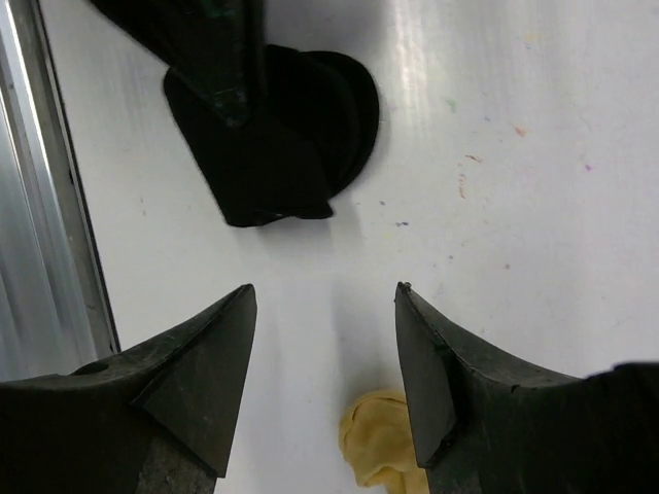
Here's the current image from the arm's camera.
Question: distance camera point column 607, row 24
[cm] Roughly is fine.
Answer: About 20 cm

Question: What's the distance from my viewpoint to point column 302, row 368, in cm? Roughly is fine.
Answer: About 24 cm

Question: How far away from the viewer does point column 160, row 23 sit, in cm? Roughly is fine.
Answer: About 16 cm

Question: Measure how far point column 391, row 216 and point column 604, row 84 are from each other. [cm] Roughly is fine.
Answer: About 13 cm

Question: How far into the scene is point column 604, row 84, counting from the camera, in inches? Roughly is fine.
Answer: About 8 in

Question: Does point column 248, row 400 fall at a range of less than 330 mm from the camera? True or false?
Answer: True

